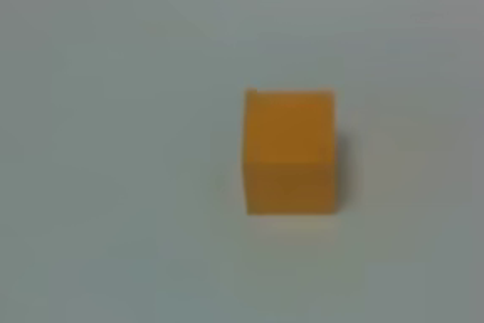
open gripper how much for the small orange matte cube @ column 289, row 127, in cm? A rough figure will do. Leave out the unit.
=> 4
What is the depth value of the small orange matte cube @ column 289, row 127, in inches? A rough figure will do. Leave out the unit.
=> 16
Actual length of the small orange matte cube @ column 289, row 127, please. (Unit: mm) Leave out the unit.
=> 50
